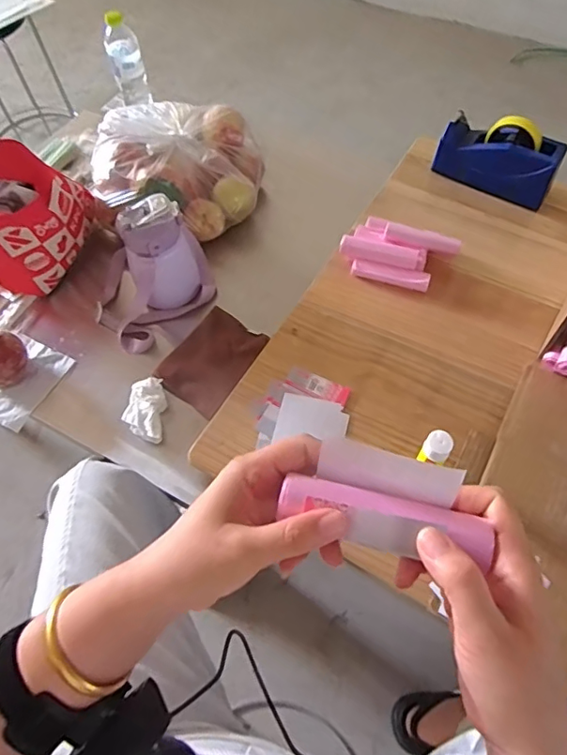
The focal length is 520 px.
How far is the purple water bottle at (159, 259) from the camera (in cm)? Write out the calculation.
Edges: (140, 201), (184, 306)
Actual size: about 18.0 cm
Size in the image = sqrt((184 - 140)^2 + (306 - 201)^2) = 114 px
Distance from the camera = focal length * actual size / size in the image = 520 * 18.0 / 114 = 82.1 cm
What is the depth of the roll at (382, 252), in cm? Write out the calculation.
Edges: (339, 246), (425, 259)
Actual size: about 13.5 cm
Size in the image = sqrt((425 - 339)^2 + (259 - 246)^2) = 87 px
Distance from the camera = focal length * actual size / size in the image = 520 * 13.5 / 87 = 80.7 cm
